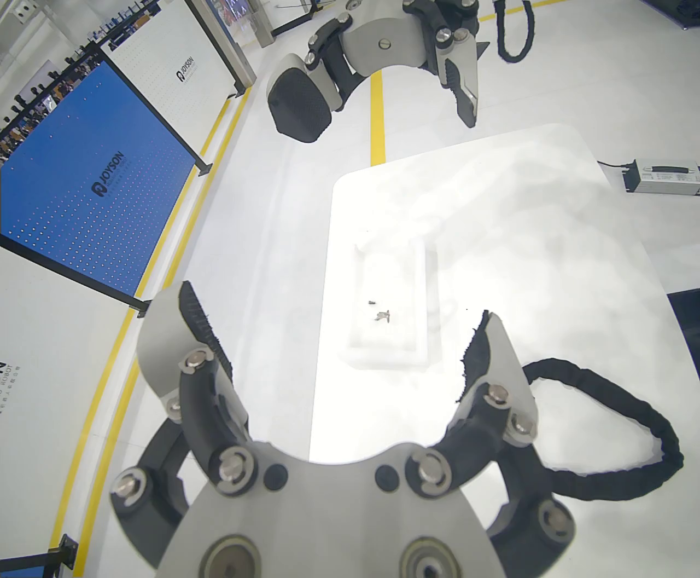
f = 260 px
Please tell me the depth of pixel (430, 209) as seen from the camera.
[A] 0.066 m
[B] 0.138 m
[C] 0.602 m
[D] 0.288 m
C
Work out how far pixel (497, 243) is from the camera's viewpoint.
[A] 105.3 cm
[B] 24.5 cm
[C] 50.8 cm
C
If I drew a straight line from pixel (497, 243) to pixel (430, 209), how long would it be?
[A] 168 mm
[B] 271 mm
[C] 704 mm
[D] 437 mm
A
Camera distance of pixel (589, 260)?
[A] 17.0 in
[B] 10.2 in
A
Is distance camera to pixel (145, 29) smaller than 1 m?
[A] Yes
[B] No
B
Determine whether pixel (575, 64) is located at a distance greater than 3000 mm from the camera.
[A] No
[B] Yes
A
